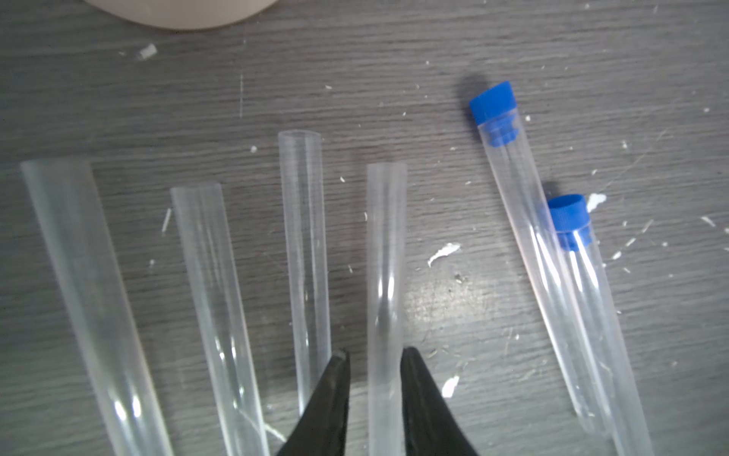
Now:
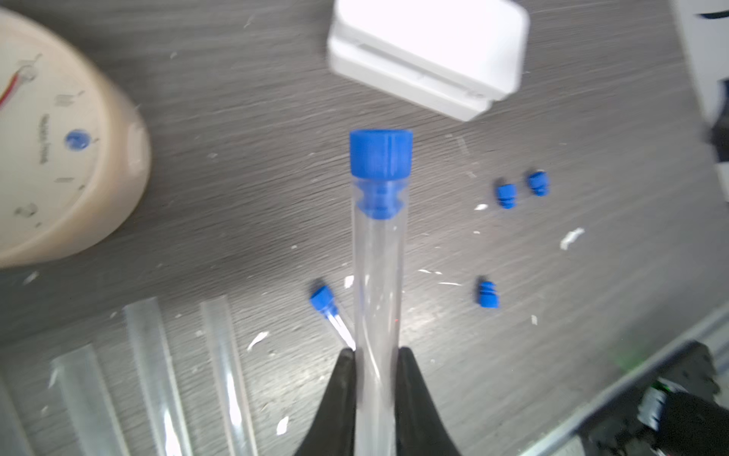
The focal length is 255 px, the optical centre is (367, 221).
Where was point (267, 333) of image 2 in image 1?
[458, 247]
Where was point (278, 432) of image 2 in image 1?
[443, 393]
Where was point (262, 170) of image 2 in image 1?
out of view
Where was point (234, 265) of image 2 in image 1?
[434, 122]
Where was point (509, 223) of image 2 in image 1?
out of view
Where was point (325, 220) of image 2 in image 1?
[585, 85]
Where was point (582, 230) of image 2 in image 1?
out of view
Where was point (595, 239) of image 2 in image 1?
out of view
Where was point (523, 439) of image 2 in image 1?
out of view
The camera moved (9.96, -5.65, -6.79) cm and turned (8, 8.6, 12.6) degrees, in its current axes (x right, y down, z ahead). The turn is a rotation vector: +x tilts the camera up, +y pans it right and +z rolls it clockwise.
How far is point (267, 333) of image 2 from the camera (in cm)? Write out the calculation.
In image 1: (458, 247)
Lens distortion: small
With the camera's turn undone = (458, 247) rotated by (-8, -8.6, -12.6) degrees = (425, 265)
Shift in x = 425 - 267 = 158 px
Pixels from centre = 425 - 367 = 58 px
Depth = (focal length × move right - pixels from centre × move ahead) / shift = (255 × 9.96 - 58 × (-6.79)) / 158 = (2539.8 - (-393.82)) / 158 = 2933.62 / 158 = 18.6 cm
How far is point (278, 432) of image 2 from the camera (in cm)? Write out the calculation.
In image 1: (443, 393)
Lens distortion: small, but non-square pixels can throw off triangulation
Estimated depth ≈ 18.3 cm
